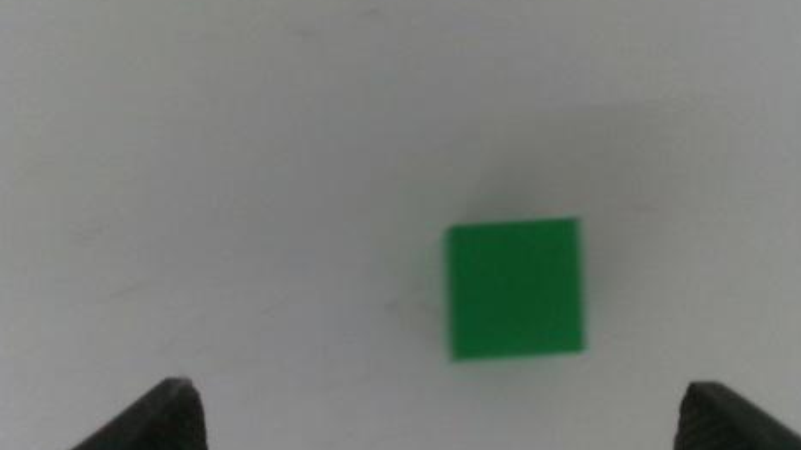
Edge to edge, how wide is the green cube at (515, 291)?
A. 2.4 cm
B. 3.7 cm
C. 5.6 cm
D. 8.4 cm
C
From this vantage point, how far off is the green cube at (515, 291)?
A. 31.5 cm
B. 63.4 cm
A
